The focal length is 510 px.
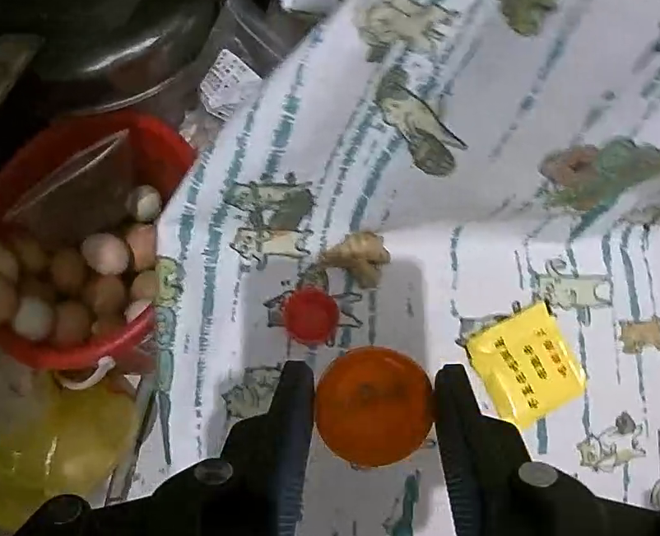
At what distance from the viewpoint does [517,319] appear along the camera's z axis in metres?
0.270

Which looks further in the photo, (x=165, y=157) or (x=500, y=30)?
(x=165, y=157)

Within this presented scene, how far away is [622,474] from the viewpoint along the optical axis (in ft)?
0.788

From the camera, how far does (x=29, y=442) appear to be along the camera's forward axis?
34.0 centimetres

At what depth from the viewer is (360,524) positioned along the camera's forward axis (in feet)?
0.764

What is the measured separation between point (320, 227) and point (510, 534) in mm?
232

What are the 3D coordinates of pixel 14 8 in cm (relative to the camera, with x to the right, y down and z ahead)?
(-28.3, -22.1, 33.8)

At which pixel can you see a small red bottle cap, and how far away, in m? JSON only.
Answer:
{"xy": [310, 314], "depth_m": 0.272}

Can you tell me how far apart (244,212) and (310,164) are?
42mm

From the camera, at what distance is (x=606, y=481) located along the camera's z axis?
23.9 centimetres

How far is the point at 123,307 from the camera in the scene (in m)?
0.460

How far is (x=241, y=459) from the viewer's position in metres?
0.082

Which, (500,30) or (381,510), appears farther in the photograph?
(381,510)

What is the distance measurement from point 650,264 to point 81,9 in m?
0.448

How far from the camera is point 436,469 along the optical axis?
24.5 centimetres

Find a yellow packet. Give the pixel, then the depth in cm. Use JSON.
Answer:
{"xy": [527, 372], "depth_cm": 25.9}

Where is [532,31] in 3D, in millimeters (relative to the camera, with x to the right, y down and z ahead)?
(72, -85, 157)

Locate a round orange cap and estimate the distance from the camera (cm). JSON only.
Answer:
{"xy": [373, 405], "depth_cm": 12.1}

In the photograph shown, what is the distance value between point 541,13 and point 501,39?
2.2cm

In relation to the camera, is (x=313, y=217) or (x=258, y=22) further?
(x=258, y=22)

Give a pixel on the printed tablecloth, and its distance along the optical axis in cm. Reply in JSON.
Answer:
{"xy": [658, 158], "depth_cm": 18.8}
